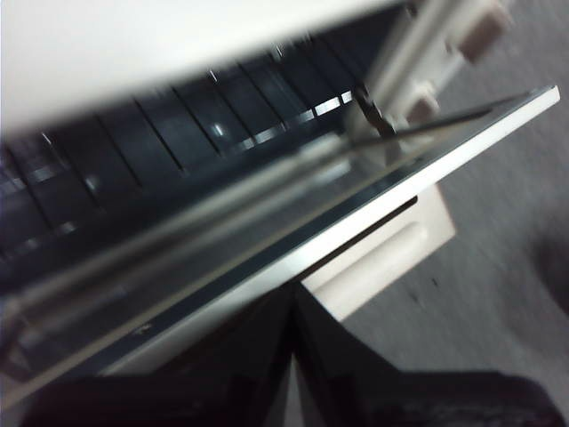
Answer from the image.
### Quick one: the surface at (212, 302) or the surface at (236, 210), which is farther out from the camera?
surface at (236, 210)

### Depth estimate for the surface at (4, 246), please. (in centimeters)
22.1

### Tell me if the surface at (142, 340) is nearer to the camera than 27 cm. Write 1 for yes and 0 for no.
1

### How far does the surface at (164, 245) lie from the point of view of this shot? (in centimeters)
24.4

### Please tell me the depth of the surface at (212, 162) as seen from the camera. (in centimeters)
25.6

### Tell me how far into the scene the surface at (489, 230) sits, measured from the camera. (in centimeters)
35.9

